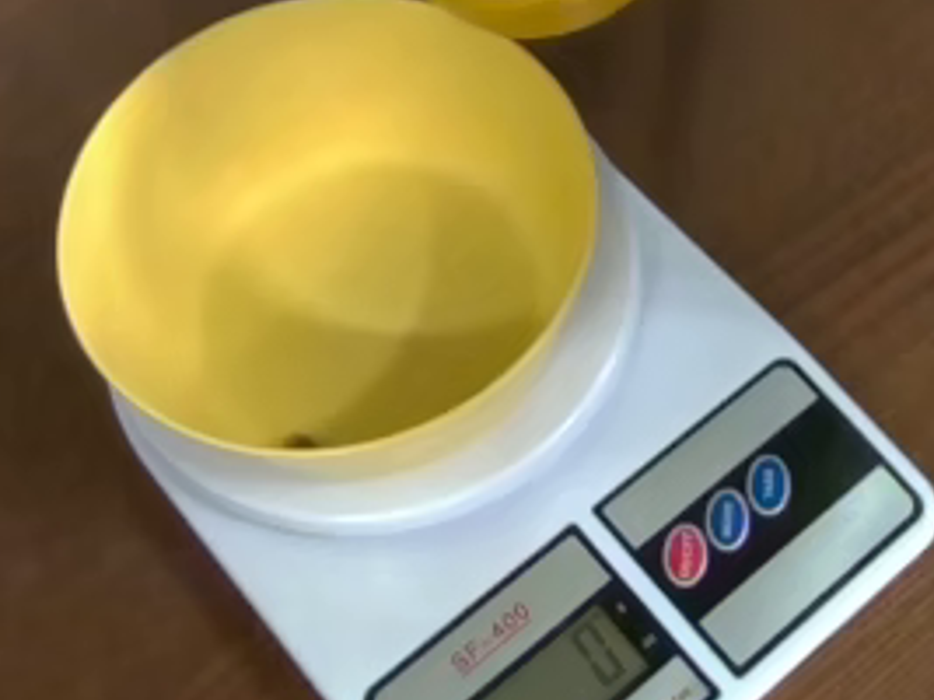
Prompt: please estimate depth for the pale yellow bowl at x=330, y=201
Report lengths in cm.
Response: 30.1 cm

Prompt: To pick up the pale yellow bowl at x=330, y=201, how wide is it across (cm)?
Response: 11.5 cm

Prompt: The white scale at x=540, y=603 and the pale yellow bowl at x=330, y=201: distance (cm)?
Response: 12.1 cm

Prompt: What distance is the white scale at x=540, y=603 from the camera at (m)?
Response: 0.281 m

